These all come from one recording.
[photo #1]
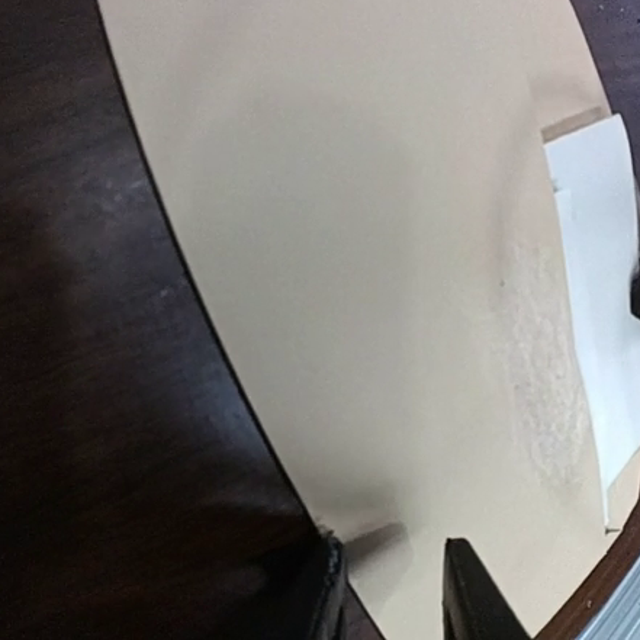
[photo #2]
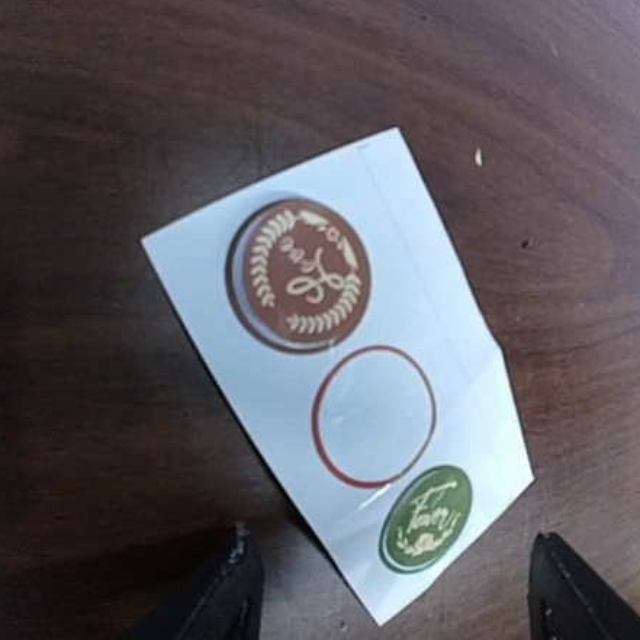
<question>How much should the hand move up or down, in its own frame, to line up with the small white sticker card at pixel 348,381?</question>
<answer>Up: 2.8 centimeters</answer>
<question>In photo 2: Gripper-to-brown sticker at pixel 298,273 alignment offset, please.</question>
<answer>Left: 2.0 centimeters, up: 5.2 centimeters</answer>
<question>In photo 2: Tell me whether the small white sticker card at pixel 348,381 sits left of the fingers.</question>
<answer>Yes</answer>
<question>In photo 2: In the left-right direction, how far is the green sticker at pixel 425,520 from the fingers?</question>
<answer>Right: 0.8 centimeters</answer>
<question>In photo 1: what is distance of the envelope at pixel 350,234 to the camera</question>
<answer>Around 9.0 centimeters</answer>
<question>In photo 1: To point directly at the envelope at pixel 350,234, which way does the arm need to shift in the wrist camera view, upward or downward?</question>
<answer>Up</answer>
